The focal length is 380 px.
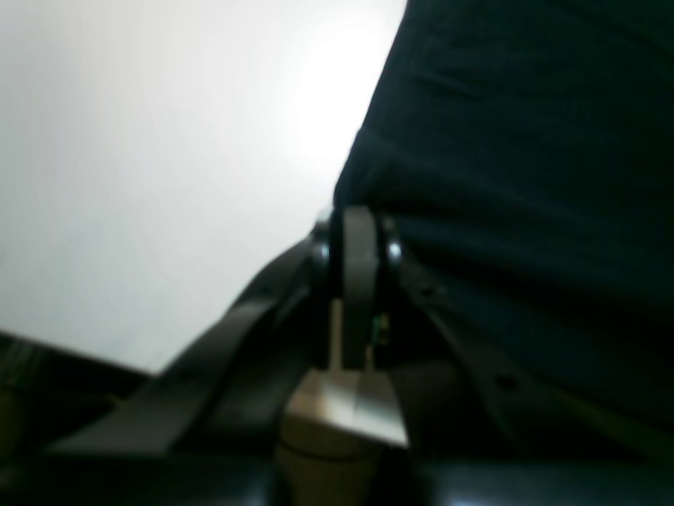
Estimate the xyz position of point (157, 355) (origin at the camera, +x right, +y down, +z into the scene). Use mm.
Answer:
(-81, 46, 173)

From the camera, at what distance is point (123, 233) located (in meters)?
0.18

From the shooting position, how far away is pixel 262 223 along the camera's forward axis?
7.27 inches

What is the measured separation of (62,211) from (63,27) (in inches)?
3.69

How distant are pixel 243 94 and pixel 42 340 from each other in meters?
0.15

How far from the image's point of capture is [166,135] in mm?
187

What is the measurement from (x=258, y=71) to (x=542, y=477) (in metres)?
0.20

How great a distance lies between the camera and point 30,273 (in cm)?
17.6

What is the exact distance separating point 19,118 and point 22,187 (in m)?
0.03

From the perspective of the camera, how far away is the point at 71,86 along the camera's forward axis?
0.611ft

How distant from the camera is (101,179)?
0.600 ft

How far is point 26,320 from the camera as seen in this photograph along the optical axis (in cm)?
17.2

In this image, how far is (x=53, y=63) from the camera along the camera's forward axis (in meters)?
0.19

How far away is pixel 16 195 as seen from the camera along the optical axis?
17.9cm

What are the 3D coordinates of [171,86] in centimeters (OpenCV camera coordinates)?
(-8.1, -8.2, 18.9)

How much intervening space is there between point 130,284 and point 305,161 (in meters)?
0.10

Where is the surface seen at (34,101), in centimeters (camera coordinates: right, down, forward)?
(-14.4, -7.2, 18.4)
